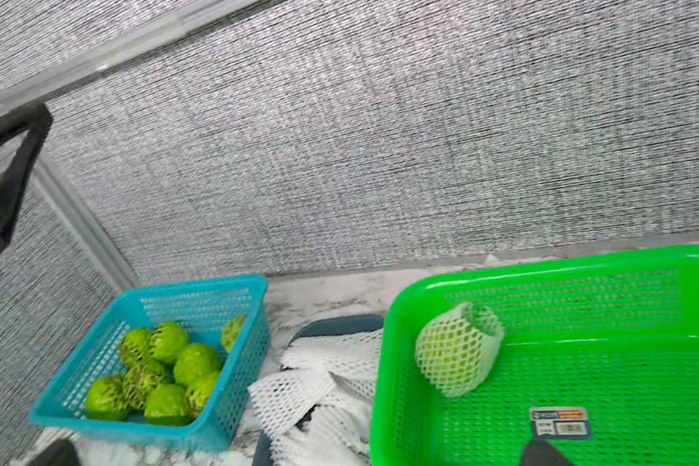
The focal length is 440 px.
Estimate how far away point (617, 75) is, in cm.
49.9
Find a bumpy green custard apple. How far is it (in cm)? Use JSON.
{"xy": [197, 359], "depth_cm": 68.8}
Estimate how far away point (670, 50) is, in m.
0.470
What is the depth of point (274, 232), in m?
0.826
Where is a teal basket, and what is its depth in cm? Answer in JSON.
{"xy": [201, 305], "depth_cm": 78.5}
